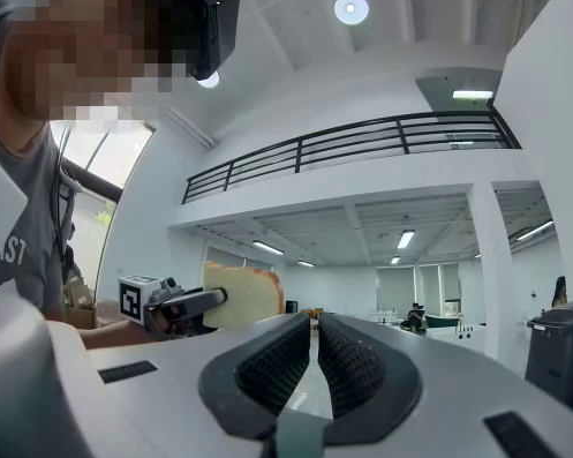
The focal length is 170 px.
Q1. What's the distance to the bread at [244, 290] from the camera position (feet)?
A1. 0.9ft

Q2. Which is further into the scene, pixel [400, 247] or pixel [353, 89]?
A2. pixel [400, 247]

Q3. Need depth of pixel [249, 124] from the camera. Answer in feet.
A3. 12.3ft

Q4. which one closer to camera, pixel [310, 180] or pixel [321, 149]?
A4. pixel [310, 180]

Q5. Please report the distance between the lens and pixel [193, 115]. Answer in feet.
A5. 13.2ft

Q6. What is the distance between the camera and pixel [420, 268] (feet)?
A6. 17.6ft

